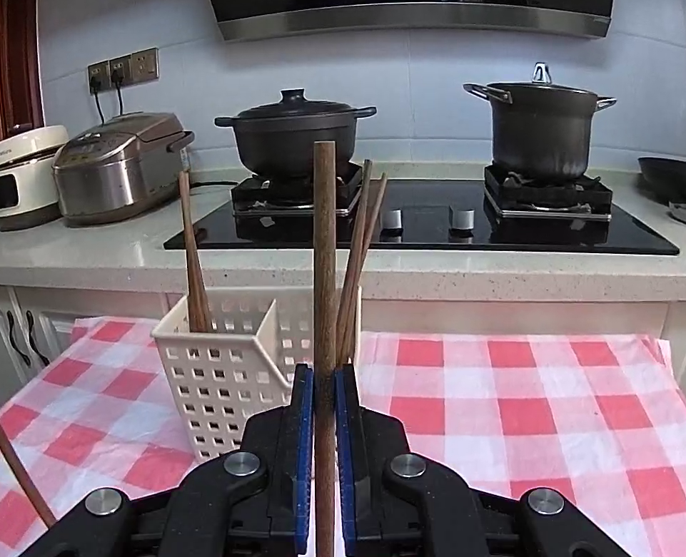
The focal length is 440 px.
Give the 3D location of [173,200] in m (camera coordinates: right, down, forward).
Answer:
(-0.406, -0.189, 0.995)

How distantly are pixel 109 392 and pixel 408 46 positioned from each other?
954 mm

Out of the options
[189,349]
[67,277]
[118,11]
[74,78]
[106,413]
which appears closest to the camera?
[189,349]

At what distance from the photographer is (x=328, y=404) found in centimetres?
11.8

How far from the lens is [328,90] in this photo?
1.022 m

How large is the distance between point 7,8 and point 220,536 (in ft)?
5.553

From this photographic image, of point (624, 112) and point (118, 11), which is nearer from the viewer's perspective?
point (624, 112)

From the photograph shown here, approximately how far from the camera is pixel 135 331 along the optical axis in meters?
0.607

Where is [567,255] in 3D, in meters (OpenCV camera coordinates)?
(0.304, -0.030, 0.541)

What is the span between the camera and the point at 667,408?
37.2 cm

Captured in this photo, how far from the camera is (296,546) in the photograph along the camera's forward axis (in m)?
0.066

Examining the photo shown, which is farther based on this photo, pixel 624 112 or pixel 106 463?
pixel 624 112

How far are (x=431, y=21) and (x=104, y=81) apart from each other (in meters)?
0.933

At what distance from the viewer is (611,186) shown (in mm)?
939

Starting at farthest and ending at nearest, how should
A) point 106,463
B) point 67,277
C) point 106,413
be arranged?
point 67,277
point 106,413
point 106,463

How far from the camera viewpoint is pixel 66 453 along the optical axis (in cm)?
36.5

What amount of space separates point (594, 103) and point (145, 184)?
89.5 centimetres

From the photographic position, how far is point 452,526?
0.063m

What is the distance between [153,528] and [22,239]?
102.7 centimetres

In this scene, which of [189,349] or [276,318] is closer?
[189,349]

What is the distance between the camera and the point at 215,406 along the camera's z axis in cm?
32.4

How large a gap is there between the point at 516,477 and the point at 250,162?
0.663m

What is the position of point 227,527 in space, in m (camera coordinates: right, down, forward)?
(-0.019, 0.042, 0.064)
